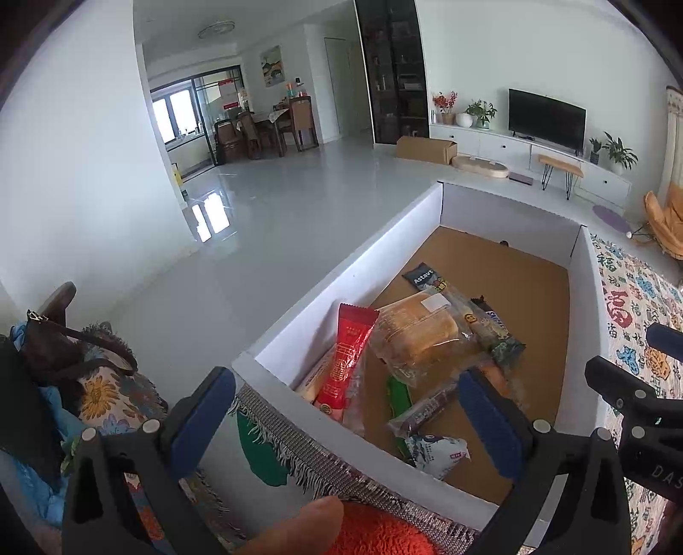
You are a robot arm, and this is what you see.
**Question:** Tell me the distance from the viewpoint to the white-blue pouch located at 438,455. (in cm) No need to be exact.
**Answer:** Approximately 18 centimeters.

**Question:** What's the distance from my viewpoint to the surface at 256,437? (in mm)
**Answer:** Looks like 251 millimeters.

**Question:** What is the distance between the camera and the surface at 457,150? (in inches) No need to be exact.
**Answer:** Somewhere near 93 inches.

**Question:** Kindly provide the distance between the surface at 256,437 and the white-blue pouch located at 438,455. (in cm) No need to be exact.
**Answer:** Roughly 19 centimeters.

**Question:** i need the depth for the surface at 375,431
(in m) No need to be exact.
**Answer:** Estimated at 0.24 meters.

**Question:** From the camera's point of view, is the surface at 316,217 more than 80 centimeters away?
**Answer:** yes

